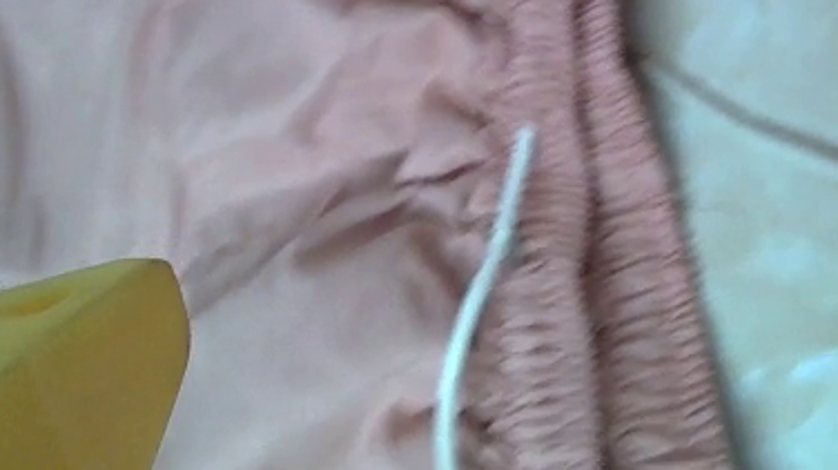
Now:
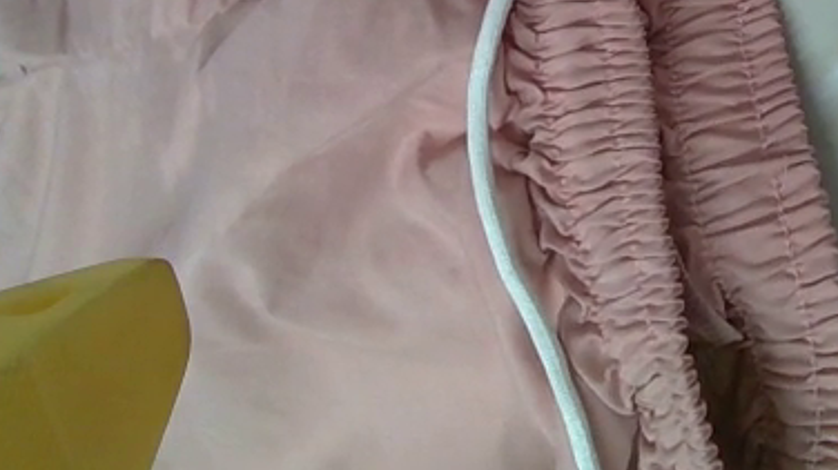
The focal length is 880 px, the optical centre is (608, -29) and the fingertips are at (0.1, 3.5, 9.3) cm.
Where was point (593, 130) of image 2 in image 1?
[545, 425]
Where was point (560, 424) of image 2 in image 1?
out of view
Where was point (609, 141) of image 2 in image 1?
[558, 436]
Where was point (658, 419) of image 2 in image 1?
out of view
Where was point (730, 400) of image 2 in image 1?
out of view
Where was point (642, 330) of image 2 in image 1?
out of view
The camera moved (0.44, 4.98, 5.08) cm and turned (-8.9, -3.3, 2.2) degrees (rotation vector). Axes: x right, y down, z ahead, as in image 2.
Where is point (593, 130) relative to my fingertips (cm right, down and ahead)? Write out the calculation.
In image 1: (545, 425)
Lens distortion: small
With the camera's turn undone = (545, 425) rotated by (8.9, 3.3, -2.2) degrees = (612, 264)
Disparity in y = 264 - 130 = 134 px
Pixels from centre = 264 - (-29) = 293 px
Depth = (focal length * move down - pixels from centre * move ahead) / disparity = (880 * 4.98 - 293 * 5.08) / 134 = (4382.4 - 1488.44) / 134 = 2893.96 / 134 = 21.6 cm
Right of the camera = (x - centre x) * depth / focal length = (593 - 608) * 21.6 / 880 = -0.4 cm
Down from the camera = (y - centre y) * depth / focal length = (130 - (-29)) * 21.6 / 880 = 3.9 cm
From the fingertips = (right, down, depth) - fingertips = (-0.4, 3.9, 21.6) - (0.1, 3.5, 9.3) = (-0.5, 0.4, 12.3) cm
Between the fingers? no
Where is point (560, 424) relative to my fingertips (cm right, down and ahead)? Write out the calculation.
In image 1: out of view, so can't triangulate
Depth: about 21.2 cm
Right of the camera = (x - centre x) * depth / focal length = (560 - 608) * 21.2 / 880 = -1.2 cm
Down from the camera = (y - centre y) * depth / focal length = (424 - (-29)) * 21.2 / 880 = 10.9 cm
From the fingertips = (right, down, depth) - fingertips = (-1.2, 10.9, 21.2) - (0.1, 3.5, 9.3) = (-1.3, 7.4, 11.9) cm
Between the fingers? no
